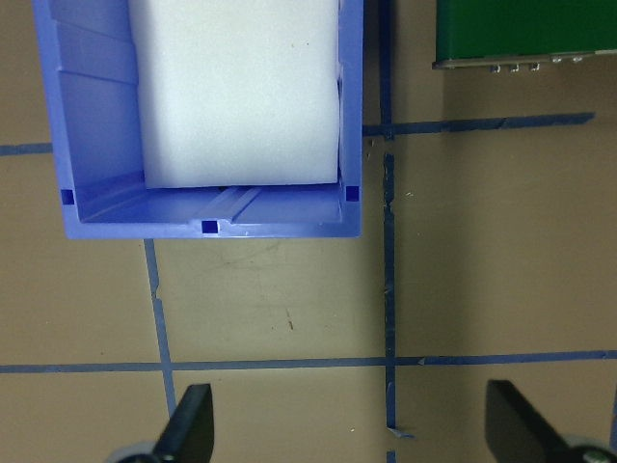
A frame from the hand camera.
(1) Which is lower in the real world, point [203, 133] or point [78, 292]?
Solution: point [78, 292]
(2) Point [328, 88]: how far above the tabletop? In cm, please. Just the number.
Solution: 3.1
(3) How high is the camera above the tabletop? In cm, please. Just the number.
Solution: 42.5
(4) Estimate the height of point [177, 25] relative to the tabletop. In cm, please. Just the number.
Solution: 3.3
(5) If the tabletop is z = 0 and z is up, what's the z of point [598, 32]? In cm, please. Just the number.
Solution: 6.9
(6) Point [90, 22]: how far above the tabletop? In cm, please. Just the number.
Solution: 9.4
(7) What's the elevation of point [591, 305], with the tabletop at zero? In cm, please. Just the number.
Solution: 0.0
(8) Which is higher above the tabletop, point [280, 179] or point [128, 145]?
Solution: point [128, 145]
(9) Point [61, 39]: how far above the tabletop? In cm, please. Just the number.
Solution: 13.1
